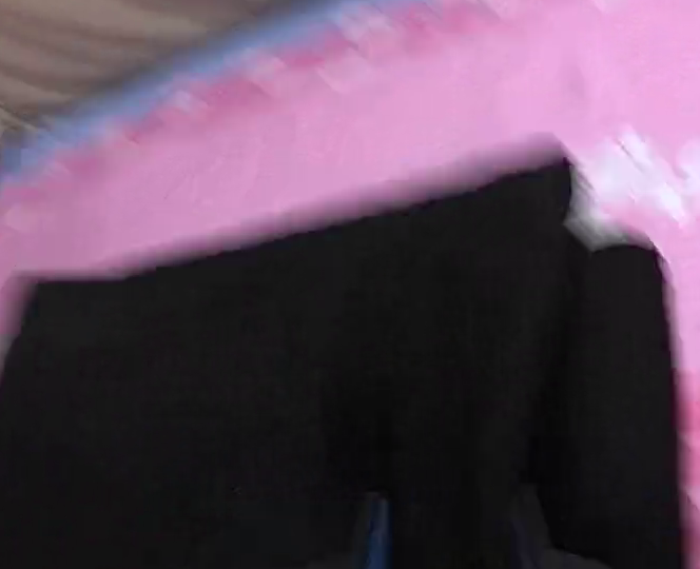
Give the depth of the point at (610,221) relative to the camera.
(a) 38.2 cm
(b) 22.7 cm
b

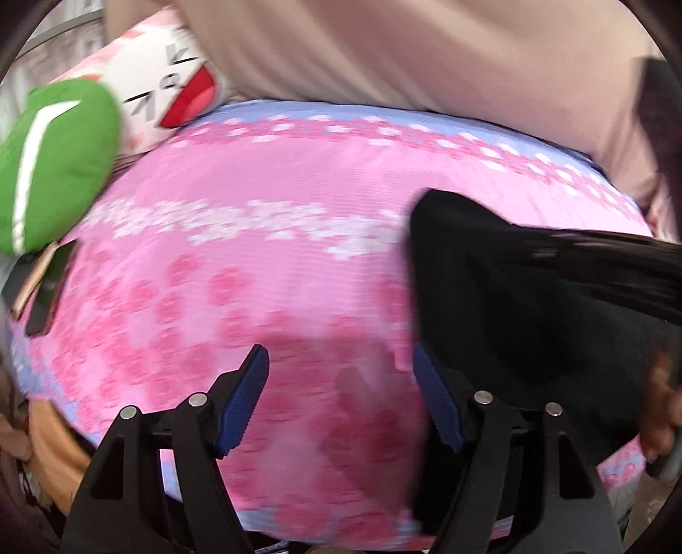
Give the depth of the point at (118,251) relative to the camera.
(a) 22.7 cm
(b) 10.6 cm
a

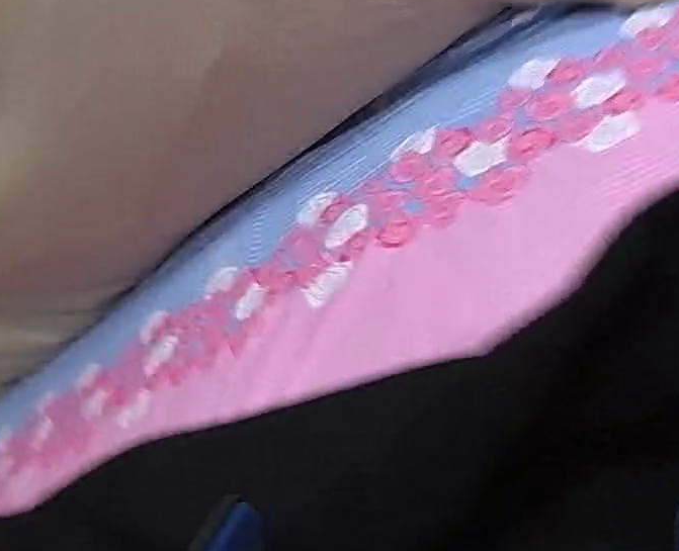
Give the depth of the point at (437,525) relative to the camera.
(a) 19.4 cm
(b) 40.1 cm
a

